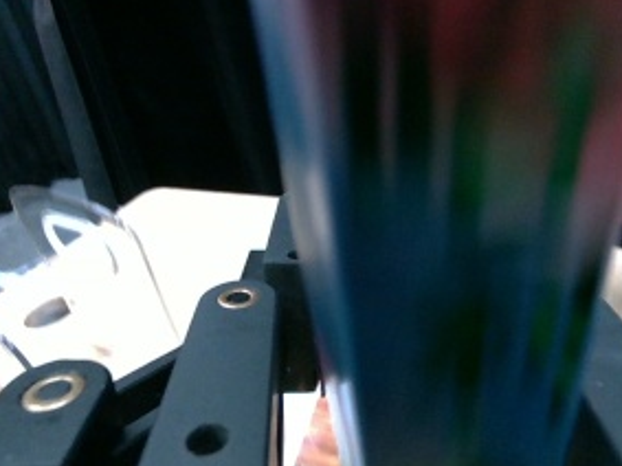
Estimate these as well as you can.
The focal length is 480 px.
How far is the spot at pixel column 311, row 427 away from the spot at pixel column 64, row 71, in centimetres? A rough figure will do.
Approximately 140 centimetres.
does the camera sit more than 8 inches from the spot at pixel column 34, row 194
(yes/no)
Yes.
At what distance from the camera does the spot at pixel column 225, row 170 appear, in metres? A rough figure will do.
Approximately 1.49 metres.
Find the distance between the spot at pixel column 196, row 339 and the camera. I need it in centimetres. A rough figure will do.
Approximately 7 centimetres.
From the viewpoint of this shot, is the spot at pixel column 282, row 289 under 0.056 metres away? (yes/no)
No.
